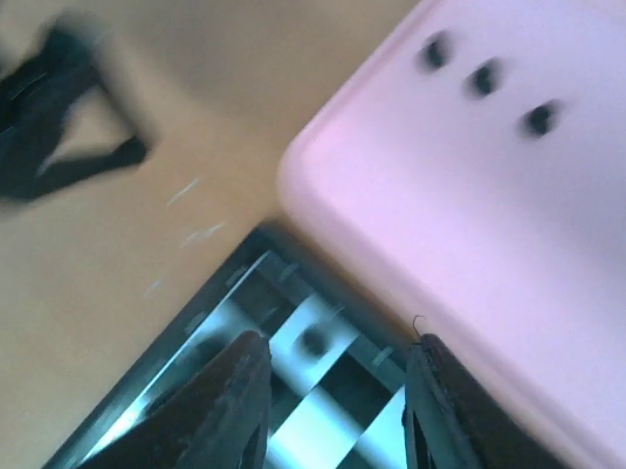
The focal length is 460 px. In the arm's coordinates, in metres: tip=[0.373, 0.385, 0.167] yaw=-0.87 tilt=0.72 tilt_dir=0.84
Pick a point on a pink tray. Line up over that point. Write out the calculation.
Pink tray: pixel (551, 254)
Spot straight below the gripper: (377, 336)
Gap right in the image ≈ 0.091 m
Gap up in the image ≈ 0.042 m
Image right, in the arm's axes = (cos(yaw), sin(yaw)) = (cos(-0.87), sin(-0.87)) = (0.645, -0.764)
Image up, in the arm's axes = (-sin(yaw), cos(yaw)) = (0.764, 0.645)
Move = gap right × image right + gap up × image up = 0.091 × (0.645, -0.764) + 0.042 × (0.764, 0.645) = (0.091, -0.042) m
Target = tip + move = (0.373, 0.385) + (0.091, -0.042) = (0.464, 0.343) m
Length of the move = √(0.091² + (-0.042)²) = 0.100 m
Already lined up (within 0.02 m)? 0.100 ≥ 0.02, so no
